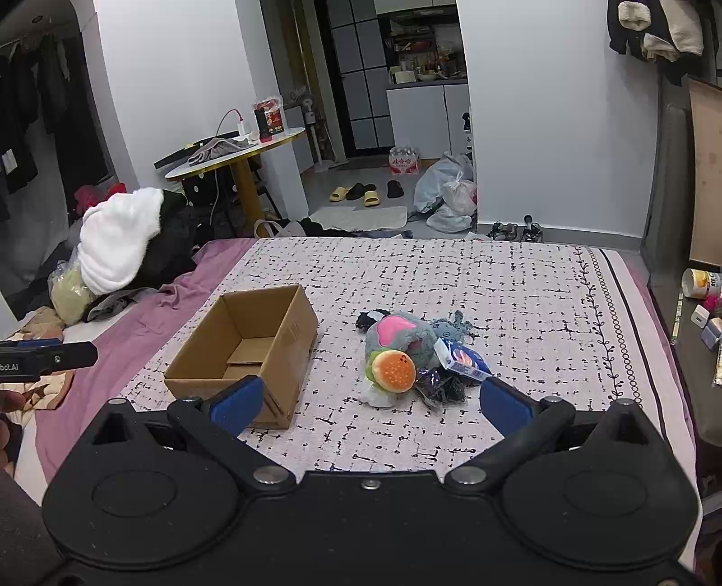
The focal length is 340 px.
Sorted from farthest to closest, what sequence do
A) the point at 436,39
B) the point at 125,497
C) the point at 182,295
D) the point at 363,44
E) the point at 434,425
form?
1. the point at 363,44
2. the point at 436,39
3. the point at 182,295
4. the point at 434,425
5. the point at 125,497

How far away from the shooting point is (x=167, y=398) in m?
0.481

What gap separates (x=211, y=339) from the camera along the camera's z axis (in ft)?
1.594

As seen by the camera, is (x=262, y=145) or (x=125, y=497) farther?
(x=262, y=145)

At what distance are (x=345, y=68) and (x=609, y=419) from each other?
3.621 m

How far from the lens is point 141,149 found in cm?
138.8

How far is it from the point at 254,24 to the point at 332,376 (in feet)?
6.731

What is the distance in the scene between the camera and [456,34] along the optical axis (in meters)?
2.215

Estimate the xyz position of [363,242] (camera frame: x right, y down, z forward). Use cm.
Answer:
(-1.6, -13.1, 79.3)

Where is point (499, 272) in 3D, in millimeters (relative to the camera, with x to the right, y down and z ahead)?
(244, -48, 606)

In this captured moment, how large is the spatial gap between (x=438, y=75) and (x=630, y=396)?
283.8 cm

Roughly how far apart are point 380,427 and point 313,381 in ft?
0.408

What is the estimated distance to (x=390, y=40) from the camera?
244.1 cm

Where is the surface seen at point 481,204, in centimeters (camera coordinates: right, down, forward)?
(55.1, -46.3, 157.2)

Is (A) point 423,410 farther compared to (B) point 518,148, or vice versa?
(B) point 518,148

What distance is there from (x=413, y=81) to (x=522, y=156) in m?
1.509

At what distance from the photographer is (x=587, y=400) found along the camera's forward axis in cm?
35.3

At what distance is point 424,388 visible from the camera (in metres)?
0.401

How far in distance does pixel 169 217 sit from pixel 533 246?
3.094 ft

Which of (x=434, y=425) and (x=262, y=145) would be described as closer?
(x=434, y=425)

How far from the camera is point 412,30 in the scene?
7.580 ft

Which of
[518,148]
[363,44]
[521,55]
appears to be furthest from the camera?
[363,44]

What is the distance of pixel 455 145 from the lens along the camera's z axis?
2.504m
